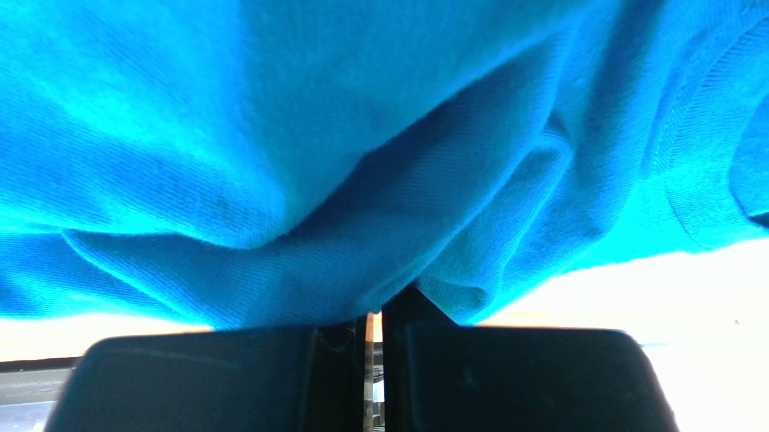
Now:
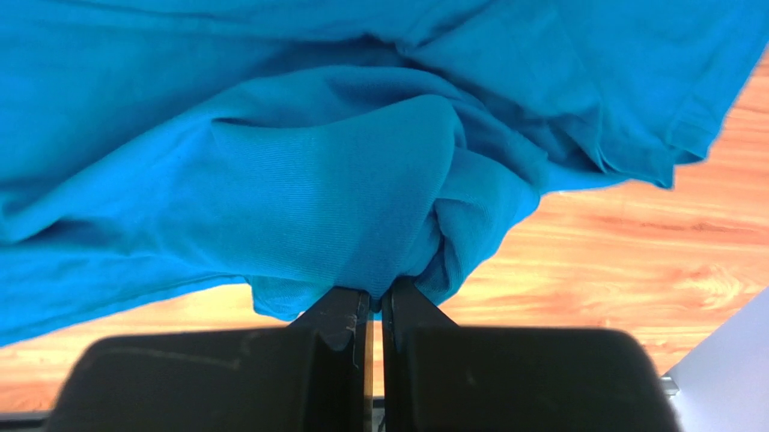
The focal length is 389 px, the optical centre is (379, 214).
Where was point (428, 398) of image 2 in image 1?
on the gripper
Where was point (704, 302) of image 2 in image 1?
out of view
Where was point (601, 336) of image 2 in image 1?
on the gripper
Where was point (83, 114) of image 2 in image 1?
out of view
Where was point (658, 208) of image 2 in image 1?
out of view
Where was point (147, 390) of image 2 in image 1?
on the gripper
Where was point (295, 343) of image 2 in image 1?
on the gripper
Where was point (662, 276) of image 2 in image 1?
out of view
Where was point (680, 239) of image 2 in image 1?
out of view
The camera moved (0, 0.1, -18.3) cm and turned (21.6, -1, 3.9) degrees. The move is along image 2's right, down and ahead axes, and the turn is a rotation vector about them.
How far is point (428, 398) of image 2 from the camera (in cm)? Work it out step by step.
Match in image 1: it moves with the camera, so can't triangulate
Estimated depth ≈ 3.0 cm
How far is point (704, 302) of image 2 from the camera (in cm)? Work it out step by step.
Match in image 1: out of view, so can't triangulate
Estimated depth ≈ 39.5 cm
